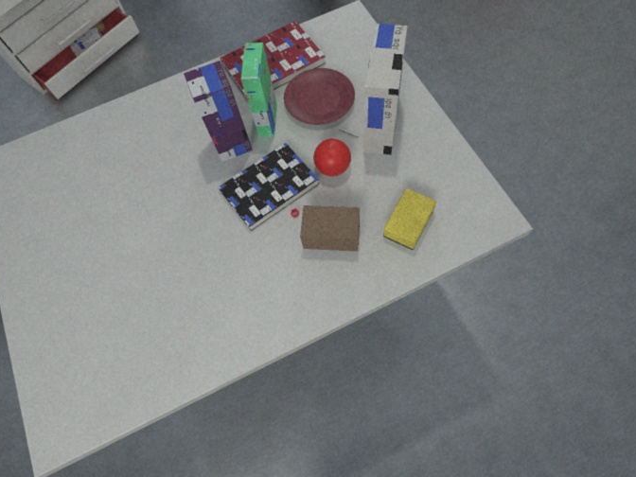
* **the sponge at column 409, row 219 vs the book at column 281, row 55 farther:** the book
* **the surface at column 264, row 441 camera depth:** 58 inches
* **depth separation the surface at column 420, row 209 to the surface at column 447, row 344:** 24 inches
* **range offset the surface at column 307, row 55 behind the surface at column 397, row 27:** 9 inches
